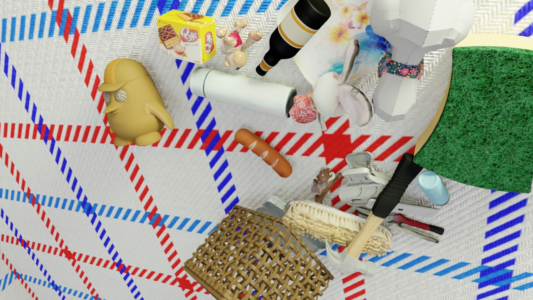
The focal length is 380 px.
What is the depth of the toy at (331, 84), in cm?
71.4
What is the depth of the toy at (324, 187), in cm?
90.0
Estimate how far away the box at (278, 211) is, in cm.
102.7
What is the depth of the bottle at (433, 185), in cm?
75.7
